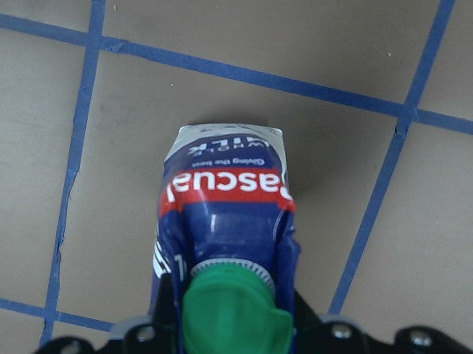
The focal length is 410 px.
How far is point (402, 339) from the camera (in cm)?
10.3
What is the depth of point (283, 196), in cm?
15.9
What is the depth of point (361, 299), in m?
0.34
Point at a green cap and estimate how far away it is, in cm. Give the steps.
Position in the image: (232, 320)
Edge pixels: (182, 311), (285, 311)
Size in the image = 285 - 182 = 103 px
Real size ≈ 3.4 cm
Depth = focal length * real size / size in the image = 410 * 3.4 / 103 = 13.5 cm
